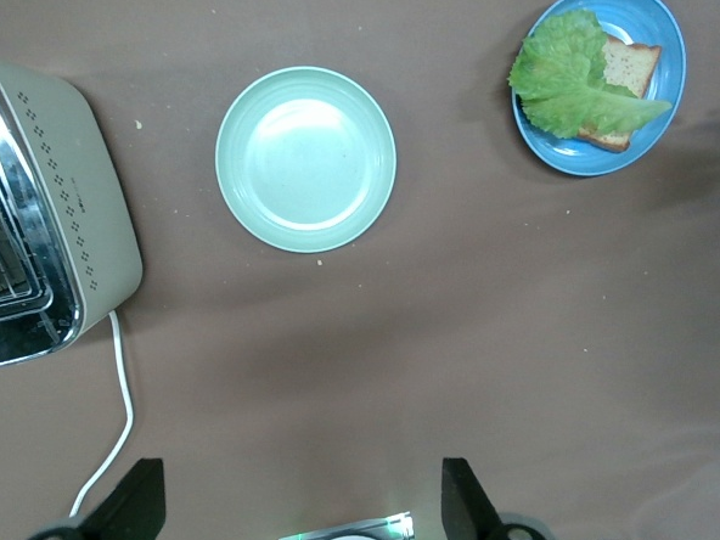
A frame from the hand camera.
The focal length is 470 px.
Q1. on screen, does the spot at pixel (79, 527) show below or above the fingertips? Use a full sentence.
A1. The spot at pixel (79, 527) appears below the fingertips in the image.

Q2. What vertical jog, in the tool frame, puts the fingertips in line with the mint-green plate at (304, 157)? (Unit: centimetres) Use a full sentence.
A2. The TCP, moving up or down in the gripper frame to center on the mint-green plate at (304, 157), needs to go 18 cm up.

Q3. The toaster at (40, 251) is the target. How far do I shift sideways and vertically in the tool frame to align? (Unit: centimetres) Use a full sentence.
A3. The sideways and vertical offset from the gripper's axis to the toaster at (40, 251) is 22 cm left and 7 cm up.

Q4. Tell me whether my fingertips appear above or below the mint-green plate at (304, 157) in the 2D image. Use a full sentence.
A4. The fingertips appear below the mint-green plate at (304, 157) in the 2D image.

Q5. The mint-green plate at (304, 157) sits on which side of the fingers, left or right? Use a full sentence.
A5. Relative to the end effector, the mint-green plate at (304, 157) falls on the left.

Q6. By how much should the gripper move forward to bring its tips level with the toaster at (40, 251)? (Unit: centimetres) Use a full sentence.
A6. The forward offset of the toaster at (40, 251) from the gripper's fingertips along the gripper's axis is 21 cm.

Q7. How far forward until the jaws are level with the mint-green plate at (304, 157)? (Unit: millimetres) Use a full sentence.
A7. Projected onto the approach axis, the distance from the fingertips to the mint-green plate at (304, 157) comes to 390 mm.

